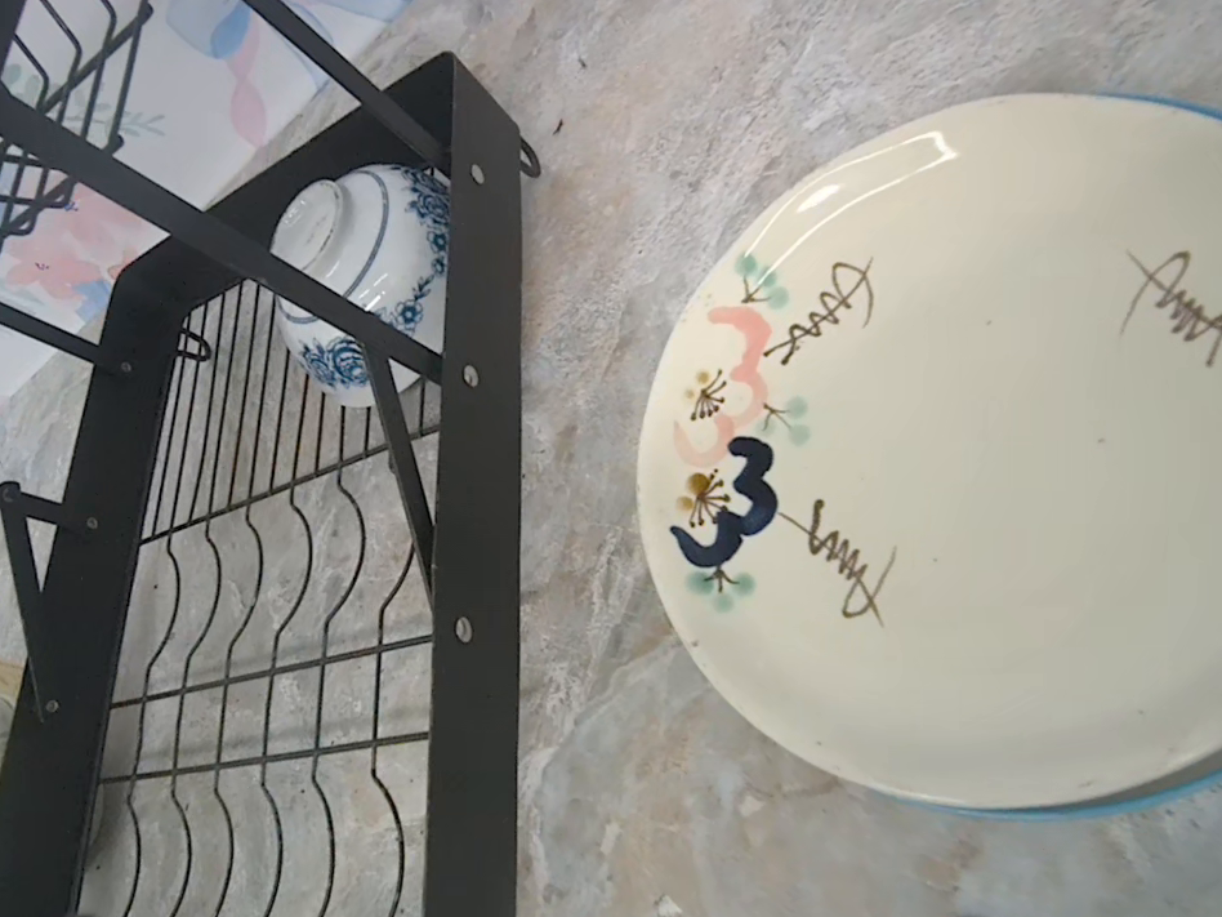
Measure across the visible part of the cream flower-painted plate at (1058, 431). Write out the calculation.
True size ≈ 19.0 cm
Edges: (1041, 811), (1068, 96)
Apparent size = √((1068 - 1041)² + (811 - 96)²) = 716 px
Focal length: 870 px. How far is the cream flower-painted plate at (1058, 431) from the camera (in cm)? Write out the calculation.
Depth = focal length × true size / apparent size = 870 × 19.0 / 716 = 23.1 cm
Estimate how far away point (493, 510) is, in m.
0.33
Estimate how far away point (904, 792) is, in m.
0.23
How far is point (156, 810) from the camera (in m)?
0.47
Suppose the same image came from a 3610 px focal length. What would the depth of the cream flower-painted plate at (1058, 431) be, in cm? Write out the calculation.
Depth = focal length × true size / apparent size = 3610 × 19.0 / 716 = 95.8 cm
